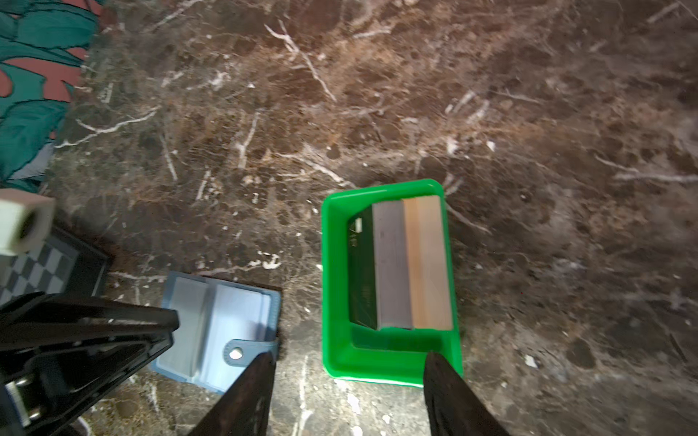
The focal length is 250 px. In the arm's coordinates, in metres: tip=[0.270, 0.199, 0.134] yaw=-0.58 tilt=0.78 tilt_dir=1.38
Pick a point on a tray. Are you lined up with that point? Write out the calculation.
Tray: pixel (390, 372)
Spot straight below the gripper: (385, 333)
Gap right in the picture ≈ 0.001 m
Gap up in the picture ≈ -0.025 m
Picture right, in the arm's axes = (cos(yaw), sin(yaw)) = (cos(-0.58), sin(-0.58)) = (0.836, -0.548)
Picture up, in the arm's axes = (-sin(yaw), cos(yaw)) = (0.548, 0.836)
Move = gap right × picture right + gap up × picture up = 0.001 × (0.836, -0.548) + (-0.025) × (0.548, 0.836) = (-0.013, -0.021) m
New position = tip + move = (0.270, 0.199) + (-0.013, -0.021) = (0.257, 0.178) m
Length of the move = √((-0.013)² + (-0.021)²) = 0.025 m
Lined up (within 0.02 m)? 0.025 ≥ 0.02, so no
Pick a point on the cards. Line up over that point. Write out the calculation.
Cards: pixel (400, 263)
Spot straight below the gripper: (385, 333)
Gap right in the picture ≈ 0.013 m
Gap up in the picture ≈ 0.044 m
Picture right, in the arm's axes = (cos(yaw), sin(yaw)) = (cos(-0.58), sin(-0.58)) = (0.836, -0.548)
Picture up, in the arm's axes = (-sin(yaw), cos(yaw)) = (0.548, 0.836)
Move = gap right × picture right + gap up × picture up = 0.013 × (0.836, -0.548) + 0.044 × (0.548, 0.836) = (0.035, 0.030) m
New position = tip + move = (0.270, 0.199) + (0.035, 0.030) = (0.305, 0.229) m
Length of the move = √(0.035² + 0.030²) = 0.046 m
Lined up to begin with (within 0.02 m)? 0.046 ≥ 0.02, so no
